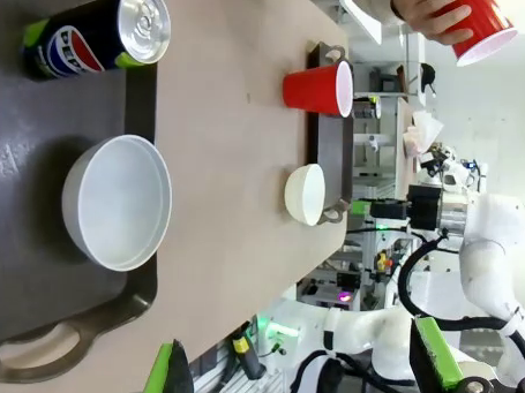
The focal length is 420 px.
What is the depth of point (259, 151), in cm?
66.3
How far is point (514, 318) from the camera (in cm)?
67.1
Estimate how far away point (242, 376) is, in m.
0.951
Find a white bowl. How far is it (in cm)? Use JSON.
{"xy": [115, 198], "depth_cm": 36.6}
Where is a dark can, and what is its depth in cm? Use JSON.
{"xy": [119, 31], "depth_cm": 22.5}
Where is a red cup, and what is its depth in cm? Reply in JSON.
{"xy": [321, 89], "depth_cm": 69.0}
